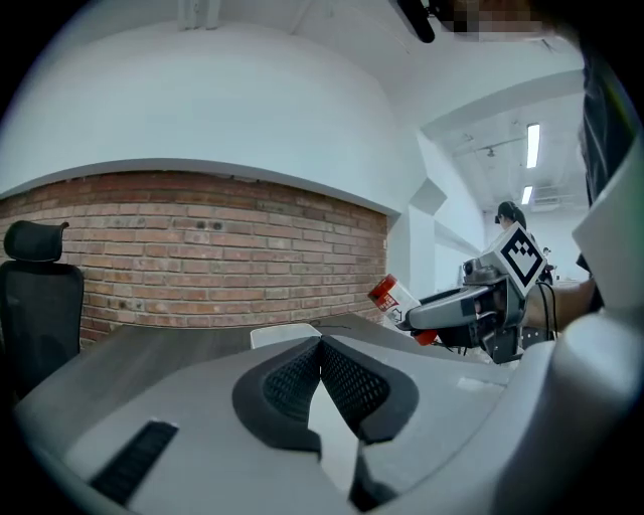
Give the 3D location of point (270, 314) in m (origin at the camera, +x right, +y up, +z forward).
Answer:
(-0.250, -0.270, 0.706)

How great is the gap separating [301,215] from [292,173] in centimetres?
22.9

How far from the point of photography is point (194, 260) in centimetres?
55.0

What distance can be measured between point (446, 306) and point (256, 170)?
733 mm

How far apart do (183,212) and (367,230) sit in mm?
1056

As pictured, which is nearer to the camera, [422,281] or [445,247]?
[422,281]

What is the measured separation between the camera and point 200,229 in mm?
561

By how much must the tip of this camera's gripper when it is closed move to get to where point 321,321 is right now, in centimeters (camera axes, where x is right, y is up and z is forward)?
(-0.6, -27.7, 67.0)

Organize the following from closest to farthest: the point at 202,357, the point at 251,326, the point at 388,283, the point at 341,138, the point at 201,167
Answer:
1. the point at 388,283
2. the point at 202,357
3. the point at 201,167
4. the point at 251,326
5. the point at 341,138

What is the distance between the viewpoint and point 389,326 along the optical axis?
3.505ft

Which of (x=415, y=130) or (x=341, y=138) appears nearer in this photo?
(x=341, y=138)

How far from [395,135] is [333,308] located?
4.685 ft

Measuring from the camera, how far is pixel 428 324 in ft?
0.489

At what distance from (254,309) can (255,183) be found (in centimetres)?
61.1

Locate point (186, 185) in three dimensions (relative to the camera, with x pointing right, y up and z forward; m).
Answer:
(-0.609, 0.337, 0.517)

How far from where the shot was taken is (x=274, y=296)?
2.357 feet

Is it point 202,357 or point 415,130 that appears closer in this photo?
point 202,357

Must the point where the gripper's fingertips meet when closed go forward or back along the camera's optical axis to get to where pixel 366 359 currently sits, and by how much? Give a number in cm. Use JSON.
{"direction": "back", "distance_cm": 3.6}

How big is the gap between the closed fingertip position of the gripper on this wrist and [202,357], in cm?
53.1

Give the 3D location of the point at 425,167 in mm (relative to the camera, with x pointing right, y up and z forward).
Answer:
(695, 618, 811)

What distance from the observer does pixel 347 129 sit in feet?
2.512

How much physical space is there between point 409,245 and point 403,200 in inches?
13.20

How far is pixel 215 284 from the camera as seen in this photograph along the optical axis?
1.944 feet

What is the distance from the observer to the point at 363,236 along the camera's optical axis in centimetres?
100.4

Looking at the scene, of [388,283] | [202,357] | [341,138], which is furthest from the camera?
[341,138]

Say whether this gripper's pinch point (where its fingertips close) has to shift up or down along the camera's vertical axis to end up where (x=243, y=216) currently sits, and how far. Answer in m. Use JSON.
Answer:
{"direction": "up", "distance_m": 0.253}

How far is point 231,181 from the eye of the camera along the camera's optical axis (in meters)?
0.617
